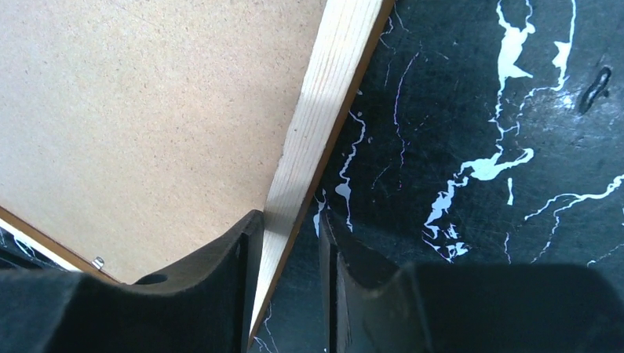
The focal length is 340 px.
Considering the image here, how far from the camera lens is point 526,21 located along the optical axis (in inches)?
3.77

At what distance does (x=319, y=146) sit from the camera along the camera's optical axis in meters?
0.129

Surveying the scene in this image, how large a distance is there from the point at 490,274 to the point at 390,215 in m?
0.115

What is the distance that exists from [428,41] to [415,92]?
1.7cm

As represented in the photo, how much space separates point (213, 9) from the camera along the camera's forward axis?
0.121m

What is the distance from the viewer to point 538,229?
0.410 ft

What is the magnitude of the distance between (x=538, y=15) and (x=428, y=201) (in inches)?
2.80

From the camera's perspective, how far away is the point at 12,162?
235 millimetres

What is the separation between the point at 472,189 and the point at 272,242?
0.306ft

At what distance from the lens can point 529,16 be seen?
9.5 cm

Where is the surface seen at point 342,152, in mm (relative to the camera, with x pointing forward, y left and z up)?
(141, -13, 10)

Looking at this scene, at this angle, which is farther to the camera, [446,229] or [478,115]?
[446,229]

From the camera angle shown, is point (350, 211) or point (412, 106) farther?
point (350, 211)

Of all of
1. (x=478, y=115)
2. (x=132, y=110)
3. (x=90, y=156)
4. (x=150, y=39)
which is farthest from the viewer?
(x=90, y=156)

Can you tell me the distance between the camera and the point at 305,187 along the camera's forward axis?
142 millimetres

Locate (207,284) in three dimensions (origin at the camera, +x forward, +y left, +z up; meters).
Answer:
(0.071, 0.022, -0.023)

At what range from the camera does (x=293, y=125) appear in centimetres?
12.9

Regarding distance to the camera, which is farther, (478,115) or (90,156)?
(90,156)

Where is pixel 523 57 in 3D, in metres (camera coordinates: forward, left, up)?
(0.100, -0.063, 0.035)

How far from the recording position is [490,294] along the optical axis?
3.2 centimetres

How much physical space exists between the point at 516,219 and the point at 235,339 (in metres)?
0.107

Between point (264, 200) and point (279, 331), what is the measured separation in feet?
0.391

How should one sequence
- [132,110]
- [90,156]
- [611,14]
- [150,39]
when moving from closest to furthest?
[611,14] → [150,39] → [132,110] → [90,156]
